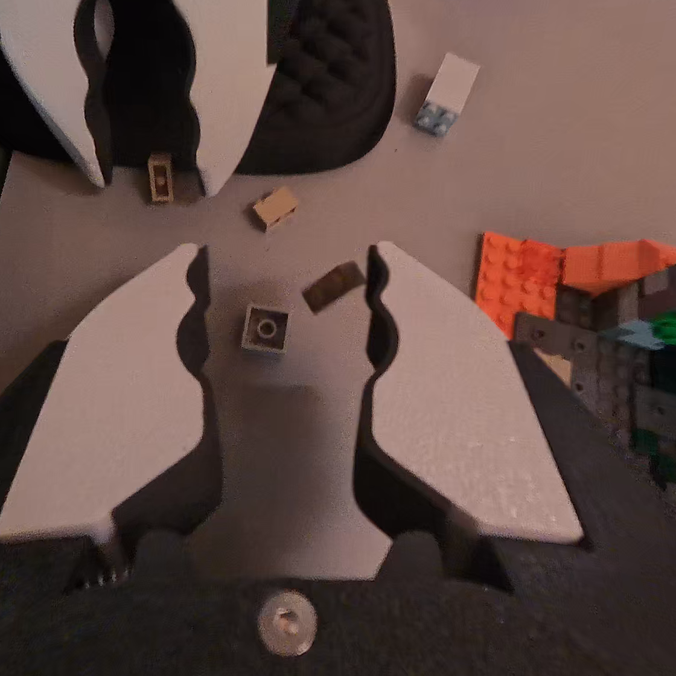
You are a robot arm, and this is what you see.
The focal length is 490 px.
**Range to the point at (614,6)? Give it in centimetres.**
Approximately 25.7 centimetres

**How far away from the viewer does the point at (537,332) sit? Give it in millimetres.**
Approximately 197 millimetres

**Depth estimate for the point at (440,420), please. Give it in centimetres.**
Approximately 8.0 centimetres

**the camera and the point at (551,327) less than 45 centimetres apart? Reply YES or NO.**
YES

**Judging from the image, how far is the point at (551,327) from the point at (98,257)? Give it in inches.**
Approximately 7.0 inches

